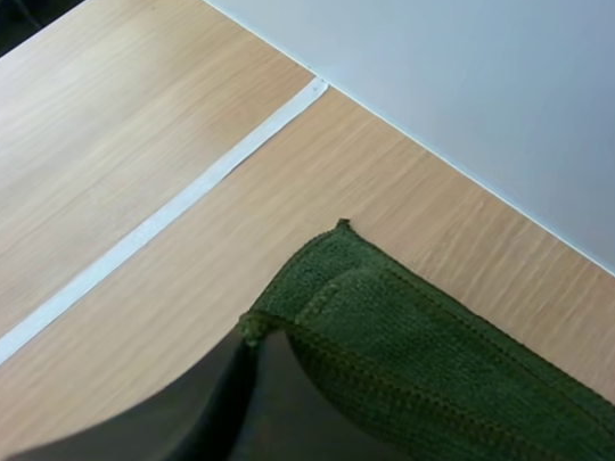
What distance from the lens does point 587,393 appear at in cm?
14.6

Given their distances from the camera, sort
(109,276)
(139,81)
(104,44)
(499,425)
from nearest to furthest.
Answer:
1. (499,425)
2. (109,276)
3. (139,81)
4. (104,44)

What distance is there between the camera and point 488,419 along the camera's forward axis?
0.480 ft

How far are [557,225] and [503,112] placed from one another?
0.055m

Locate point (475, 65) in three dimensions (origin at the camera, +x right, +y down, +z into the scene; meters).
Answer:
(0.056, -0.055, 0.147)

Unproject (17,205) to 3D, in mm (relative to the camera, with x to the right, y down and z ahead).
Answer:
(-166, -14, 251)

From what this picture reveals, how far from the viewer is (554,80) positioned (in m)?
0.126

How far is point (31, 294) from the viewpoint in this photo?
8.66 inches

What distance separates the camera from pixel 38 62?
31.1 cm

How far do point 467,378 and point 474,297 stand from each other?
0.034m

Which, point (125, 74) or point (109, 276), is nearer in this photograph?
point (109, 276)

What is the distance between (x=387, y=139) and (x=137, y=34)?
0.199 meters

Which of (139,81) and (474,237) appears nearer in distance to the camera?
(474,237)

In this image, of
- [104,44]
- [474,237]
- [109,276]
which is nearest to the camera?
[474,237]

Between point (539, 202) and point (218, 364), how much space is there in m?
0.142

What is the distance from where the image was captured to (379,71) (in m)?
0.195

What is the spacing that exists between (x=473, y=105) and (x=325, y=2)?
0.080m

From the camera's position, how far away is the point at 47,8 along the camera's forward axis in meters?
1.643

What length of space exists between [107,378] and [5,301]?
0.257ft

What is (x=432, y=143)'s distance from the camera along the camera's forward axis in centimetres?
20.4

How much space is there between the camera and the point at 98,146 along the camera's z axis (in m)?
0.258

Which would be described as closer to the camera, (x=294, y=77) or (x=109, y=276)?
(x=109, y=276)

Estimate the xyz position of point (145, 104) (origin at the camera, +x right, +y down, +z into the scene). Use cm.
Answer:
(-9.8, -7.7, 26.6)
